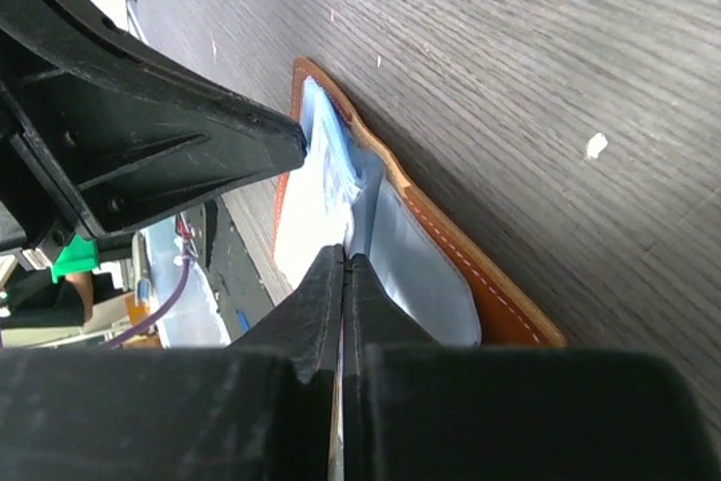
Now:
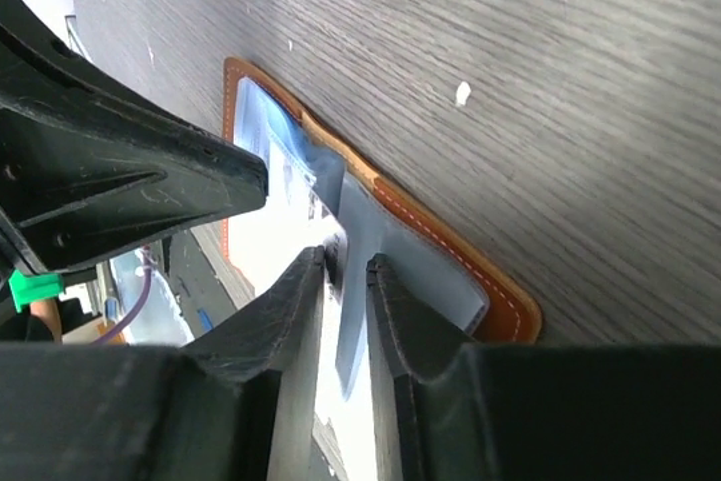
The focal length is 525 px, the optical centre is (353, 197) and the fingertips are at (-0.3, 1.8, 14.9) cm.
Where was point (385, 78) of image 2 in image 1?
[494, 113]
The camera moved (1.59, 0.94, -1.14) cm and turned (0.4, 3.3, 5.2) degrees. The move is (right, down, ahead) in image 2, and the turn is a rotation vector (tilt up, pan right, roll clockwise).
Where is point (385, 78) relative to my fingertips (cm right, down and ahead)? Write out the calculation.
Match in image 1: (494, 113)
Lens distortion: small
Corrected for the turn = (494, 113) rotated by (-0.4, -3.3, -5.2) degrees = (454, 107)
Disparity in x = 454 - 385 = 69 px
Pixels from centre = 454 - 353 = 101 px
Depth = (focal length · move right - pixels from centre · move ahead) / disparity = (525 · 1.59 - 101 · (-1.14)) / 69 = (834.75 - (-115.14)) / 69 = 949.89 / 69 = 13.8 cm
Right of the camera = (x - centre x) · depth / focal length = (385 - 353) · 13.8 / 525 = 0.8 cm
Down from the camera = (y - centre y) · depth / focal length = (78 - 197) · 13.8 / 525 = -3.1 cm
Offset = (right, down, depth) - fingertips = (0.8, -3.1, 13.8) - (-0.3, 1.8, 14.9) = (1.1, -4.9, -1.1) cm
Between the fingers? no
